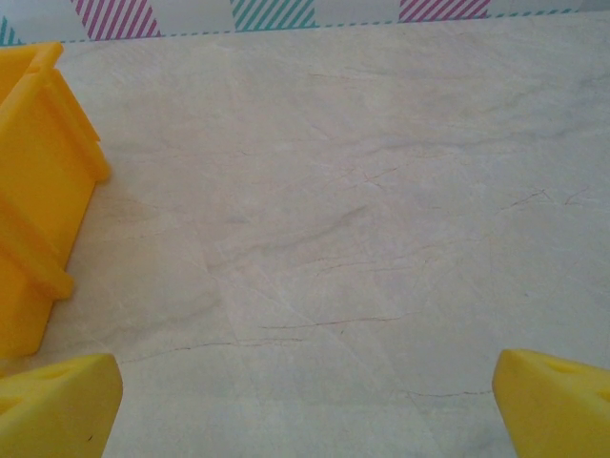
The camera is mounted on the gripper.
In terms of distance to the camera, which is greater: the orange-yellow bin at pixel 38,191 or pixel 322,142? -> pixel 322,142
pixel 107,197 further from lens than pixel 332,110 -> no
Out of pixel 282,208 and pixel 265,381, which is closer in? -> pixel 265,381
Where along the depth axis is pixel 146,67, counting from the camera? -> 0.355 meters
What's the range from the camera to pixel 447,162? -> 0.235 meters
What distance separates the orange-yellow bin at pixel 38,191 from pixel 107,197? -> 0.056 meters
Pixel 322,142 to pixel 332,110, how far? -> 0.039 meters
